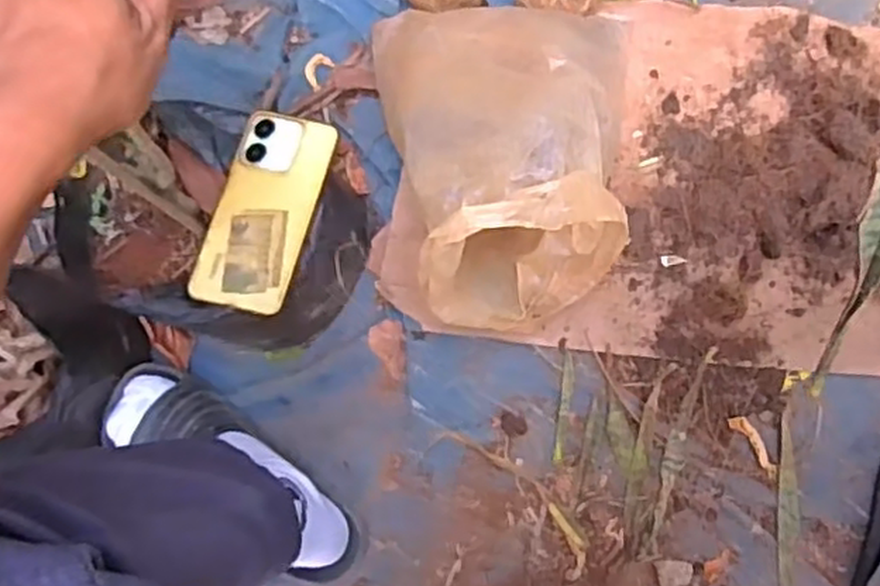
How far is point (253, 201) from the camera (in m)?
0.665
